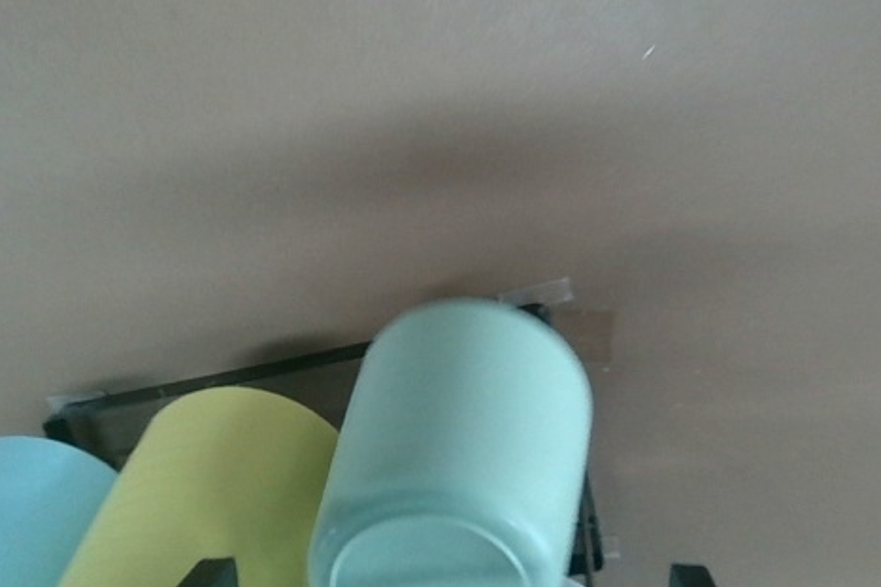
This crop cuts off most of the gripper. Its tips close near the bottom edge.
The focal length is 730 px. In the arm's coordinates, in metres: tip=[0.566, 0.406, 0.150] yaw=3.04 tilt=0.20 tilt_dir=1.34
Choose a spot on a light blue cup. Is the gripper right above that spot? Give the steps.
Light blue cup: pixel (455, 482)
Going straight down, the gripper lands at: (461, 572)
Error right in the image ≈ -0.001 m
Error up in the image ≈ 0.020 m
Image right, in the arm's axes = (cos(yaw), sin(yaw)) = (cos(3.04), sin(3.04)) = (-0.995, 0.101)
Image up, in the arm's axes = (-sin(yaw), cos(yaw)) = (-0.101, -0.995)
Move = error right * image right + error up * image up = -0.001 * (-0.995, 0.101) + 0.020 * (-0.101, -0.995) = (-0.001, -0.020) m
Goal = tip + move = (0.566, 0.406) + (-0.001, -0.020) = (0.565, 0.386) m
Length of the move = sqrt((-0.001)^2 + (-0.020)^2) = 0.02002 m
Lined up (within 0.02 m)? 0.02002 >= 0.02, so no
